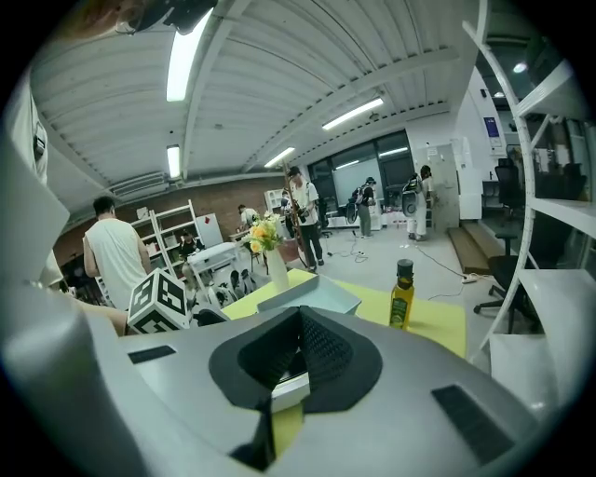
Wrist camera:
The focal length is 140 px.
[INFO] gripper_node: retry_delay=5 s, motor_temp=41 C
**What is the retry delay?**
The retry delay is 5 s.

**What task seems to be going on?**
A gripper is held at a yellow-green table with a few items on it, perhaps to handle one of them, though no grasp is clearly under way.

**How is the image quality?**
It is a fisheye view with strong distortion and dark corners, lit by bright ceiling lights, and the background looks a little soft.

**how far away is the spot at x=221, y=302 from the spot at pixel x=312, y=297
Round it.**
1.7 m

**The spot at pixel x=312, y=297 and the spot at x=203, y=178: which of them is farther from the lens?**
the spot at x=203, y=178

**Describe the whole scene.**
A grey gripper with black ribbed fingers faces a yellow-green table holding a pale tray, a bottle and flowers in a vase. Behind it is a large workshop-like room where several people are standing or working. There are shelves, chairs and cables around the room.

